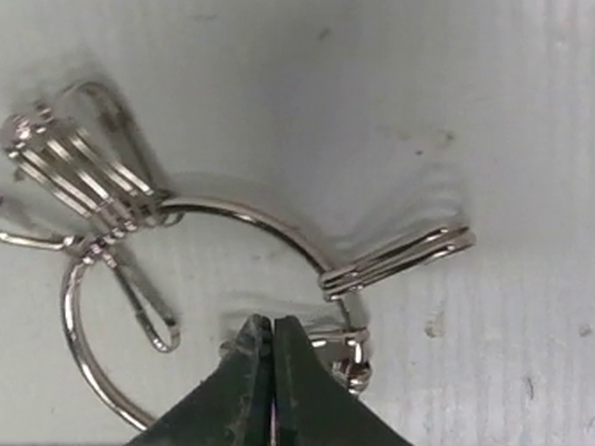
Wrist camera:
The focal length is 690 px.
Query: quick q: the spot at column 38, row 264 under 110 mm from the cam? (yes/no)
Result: no
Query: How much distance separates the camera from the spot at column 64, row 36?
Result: 158 mm
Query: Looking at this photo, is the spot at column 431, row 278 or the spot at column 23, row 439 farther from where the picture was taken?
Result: the spot at column 23, row 439
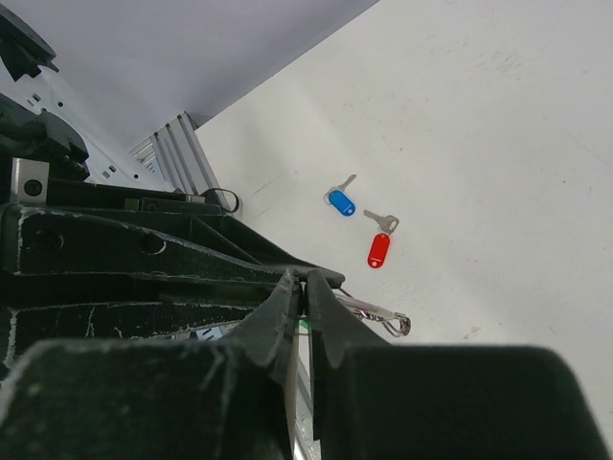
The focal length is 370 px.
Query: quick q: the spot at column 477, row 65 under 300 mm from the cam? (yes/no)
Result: no
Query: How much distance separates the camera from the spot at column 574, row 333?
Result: 393 mm
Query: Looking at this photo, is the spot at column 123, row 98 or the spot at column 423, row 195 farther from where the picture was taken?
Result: the spot at column 123, row 98
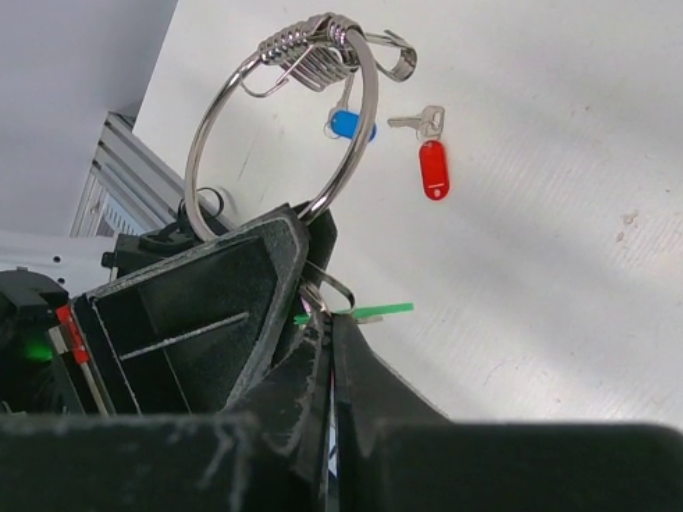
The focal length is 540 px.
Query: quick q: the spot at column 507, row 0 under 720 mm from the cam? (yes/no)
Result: yes
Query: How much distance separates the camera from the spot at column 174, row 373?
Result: 185 mm
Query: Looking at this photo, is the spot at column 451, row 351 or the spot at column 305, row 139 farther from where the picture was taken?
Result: the spot at column 305, row 139
